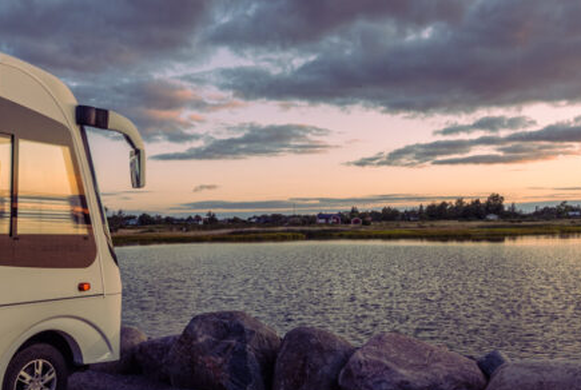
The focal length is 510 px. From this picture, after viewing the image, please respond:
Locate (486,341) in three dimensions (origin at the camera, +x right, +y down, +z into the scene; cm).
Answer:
(680, 507, 1759)

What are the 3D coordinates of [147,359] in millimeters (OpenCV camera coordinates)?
(-2886, 3336, 10267)

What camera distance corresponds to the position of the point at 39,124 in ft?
24.0

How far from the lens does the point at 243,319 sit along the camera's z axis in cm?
939

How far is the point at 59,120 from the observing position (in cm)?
760

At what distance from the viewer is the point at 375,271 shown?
136ft

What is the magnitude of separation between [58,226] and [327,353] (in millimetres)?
4680

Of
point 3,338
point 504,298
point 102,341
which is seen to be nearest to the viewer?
point 3,338

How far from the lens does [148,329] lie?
62.4ft

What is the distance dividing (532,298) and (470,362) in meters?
22.4

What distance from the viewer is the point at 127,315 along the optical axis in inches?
874

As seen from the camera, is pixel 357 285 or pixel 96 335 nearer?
pixel 96 335

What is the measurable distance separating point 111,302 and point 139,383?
2.71m

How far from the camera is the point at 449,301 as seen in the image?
87.5ft

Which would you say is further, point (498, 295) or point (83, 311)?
point (498, 295)

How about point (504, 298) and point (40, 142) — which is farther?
point (504, 298)

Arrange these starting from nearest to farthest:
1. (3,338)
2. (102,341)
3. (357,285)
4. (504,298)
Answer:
(3,338), (102,341), (504,298), (357,285)

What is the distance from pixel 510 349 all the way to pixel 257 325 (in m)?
10.9

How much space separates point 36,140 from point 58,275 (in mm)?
1920

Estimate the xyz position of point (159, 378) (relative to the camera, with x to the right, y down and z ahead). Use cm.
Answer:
(-258, 363, 1002)

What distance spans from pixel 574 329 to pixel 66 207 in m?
19.8

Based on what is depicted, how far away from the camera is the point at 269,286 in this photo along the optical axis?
32575 mm

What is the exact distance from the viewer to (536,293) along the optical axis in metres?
29.9
